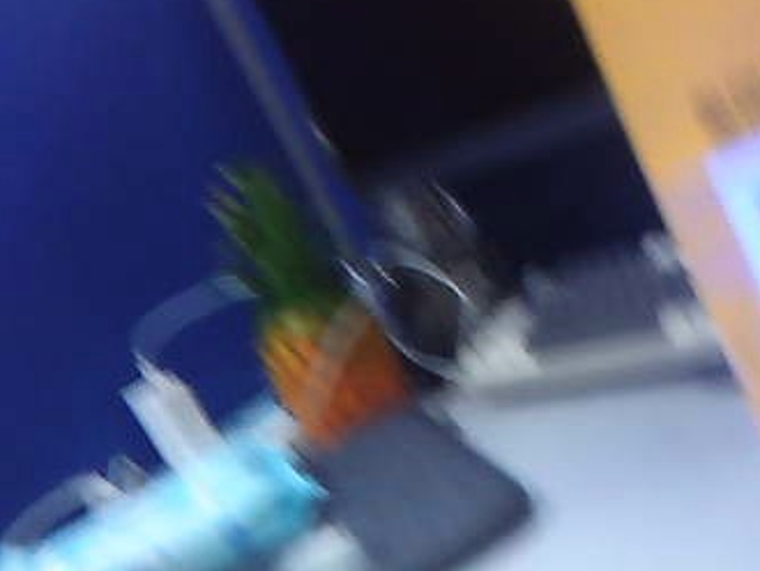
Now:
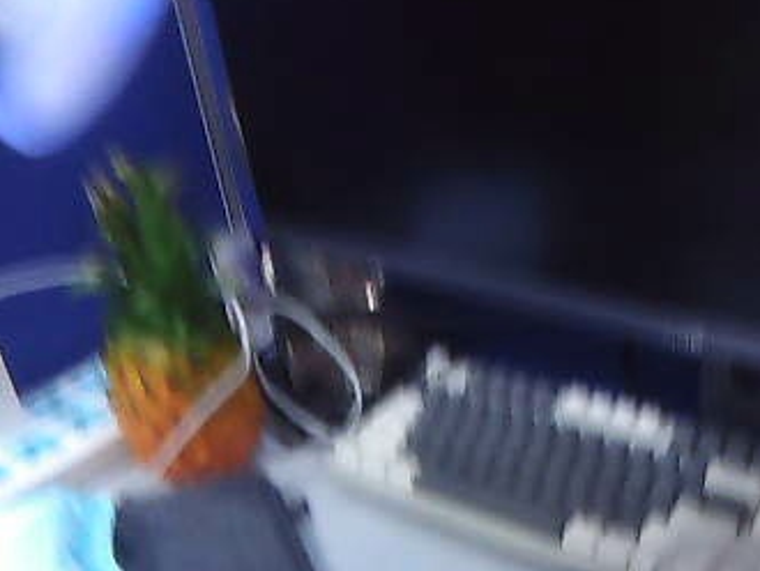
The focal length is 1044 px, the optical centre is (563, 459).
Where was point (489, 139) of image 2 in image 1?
out of view
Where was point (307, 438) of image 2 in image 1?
[446, 383]
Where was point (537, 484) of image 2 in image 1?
[633, 305]
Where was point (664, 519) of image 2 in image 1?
hidden
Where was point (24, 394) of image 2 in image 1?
[214, 422]
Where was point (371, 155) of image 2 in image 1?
[409, 67]
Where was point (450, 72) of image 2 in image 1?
out of view
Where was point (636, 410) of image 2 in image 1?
hidden
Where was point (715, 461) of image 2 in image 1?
out of view
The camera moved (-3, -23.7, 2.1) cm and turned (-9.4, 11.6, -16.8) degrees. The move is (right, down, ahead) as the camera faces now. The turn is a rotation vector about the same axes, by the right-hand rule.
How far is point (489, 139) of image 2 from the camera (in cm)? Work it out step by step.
Same point in image 1: out of view, so can't triangulate
Estimated depth ≈ 56.0 cm
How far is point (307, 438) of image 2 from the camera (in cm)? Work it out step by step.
Same point in image 1: (446, 383)
Lens distortion: small
Without the rotation = (446, 383) rotated by (9.4, -11.6, 16.8) degrees = (276, 136)
Disparity in y = 136 - 438 = -302 px
Pixels from centre = 136 - 459 = -323 px
Depth = (focal length · move down - pixels from centre · move ahead) / disparity = (1044 · (-23.7) - (-323) · 2.1) / (-302) = (-24742.8 - (-678.3)) / (-302) = -24064.5 / (-302) = 79.7 cm
